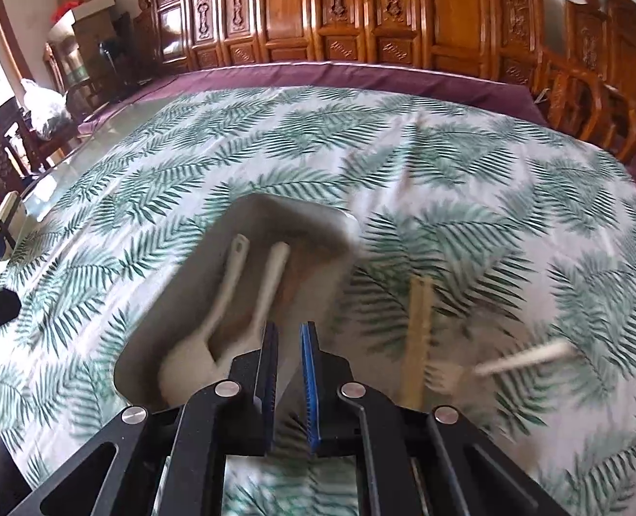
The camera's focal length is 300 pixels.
**Question:** Report the depth value at the spot at column 361, row 237.
**Answer:** The range from the camera to the spot at column 361, row 237 is 29.1 centimetres.

**Question:** Which is more close to camera, the spot at column 276, row 296 or the spot at column 503, row 428?
**Answer:** Weighing the spot at column 276, row 296 against the spot at column 503, row 428 for camera distance, the nearer is the spot at column 503, row 428.

**Question:** Which is closer: the spot at column 456, row 334, the spot at column 108, row 169?
**Answer:** Comparing the spot at column 456, row 334 and the spot at column 108, row 169, the smaller distance from the camera belongs to the spot at column 456, row 334.

**Question:** How far from the camera would you say the spot at column 79, row 334 is?
**Answer:** The distance between the lens and the spot at column 79, row 334 is 24.5 centimetres.

**Question:** Estimate the distance between the camera and the spot at column 117, row 115.
**Answer:** The camera sees the spot at column 117, row 115 at a depth of 69.5 centimetres.

**Question:** What is the true 3D distance from the spot at column 503, row 428 to the spot at column 108, row 169?
**Answer:** The actual distance between the spot at column 503, row 428 and the spot at column 108, row 169 is close to 69.4 centimetres.

